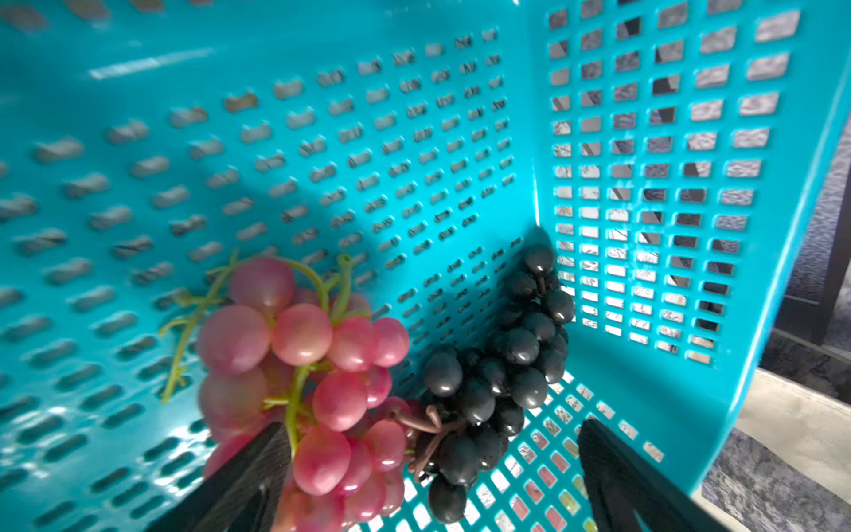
The distance separating the teal basket at (388,131) from the fingertips is 11 centimeters.
